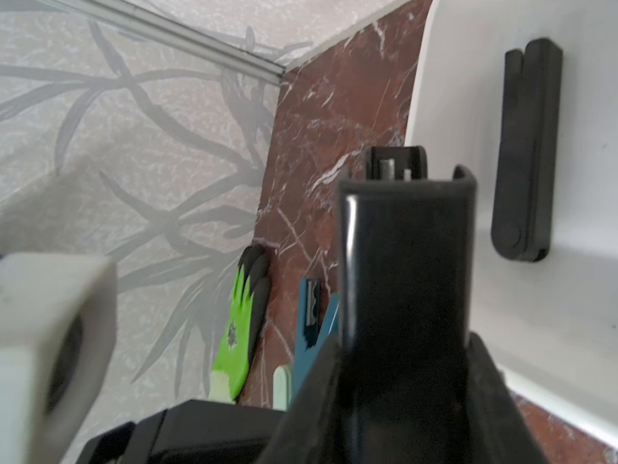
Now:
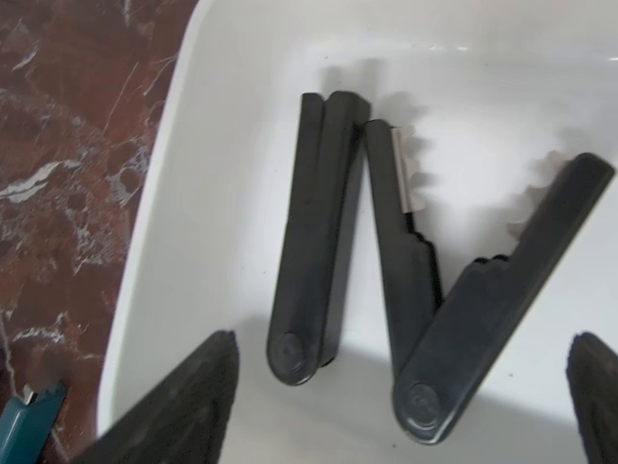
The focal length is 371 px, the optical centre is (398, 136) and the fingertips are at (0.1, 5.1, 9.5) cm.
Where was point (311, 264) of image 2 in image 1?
[520, 153]
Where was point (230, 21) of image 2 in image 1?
[453, 11]
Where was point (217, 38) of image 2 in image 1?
[445, 27]
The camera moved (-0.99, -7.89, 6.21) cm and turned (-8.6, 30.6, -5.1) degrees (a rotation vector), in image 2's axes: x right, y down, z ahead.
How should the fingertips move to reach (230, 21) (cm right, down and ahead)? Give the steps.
Match in image 1: (453, 11)
Lens distortion: small
With the camera's turn undone = (453, 11) rotated by (8.6, -30.6, 5.1) degrees = (259, -69)
Shift in y = -69 - 21 = -90 px
Pixels from centre = -69 - 136 = -205 px
Depth = (focal length × move down - pixels from centre × move ahead) / shift = (371 × (-7.89) - (-205) × 6.21) / (-90) = (-2927.19 - (-1273.05)) / (-90) = -1654.14 / (-90) = 18.4 cm
Right of the camera ≈ -8.4 cm
Down from the camera ≈ -5.3 cm
Offset = (right, down, depth) - fingertips = (-8.4, -5.3, 18.4) - (0.1, 5.1, 9.5) = (-8.5, -10.4, 8.9) cm
Would closing now pinch that exact spot? no
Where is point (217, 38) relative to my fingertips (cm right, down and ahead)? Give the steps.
Match in image 1: (445, 27)
Lens distortion: small
With the camera's turn undone = (445, 27) rotated by (8.6, -30.6, 5.1) degrees = (248, -53)
Shift in y = -53 - 38 = -91 px
Pixels from centre = -53 - 136 = -189 px
Depth = (focal length × move down - pixels from centre × move ahead) / shift = (371 × (-7.89) - (-189) × 6.21) / (-91) = (-2927.19 - (-1173.69)) / (-91) = -1753.5 / (-91) = 19.3 cm
Right of the camera ≈ -9.4 cm
Down from the camera ≈ -4.8 cm
Offset = (right, down, depth) - fingertips = (-9.4, -4.8, 19.3) - (0.1, 5.1, 9.5) = (-9.5, -9.9, 9.8) cm
Would closing now pinch that exact spot? no
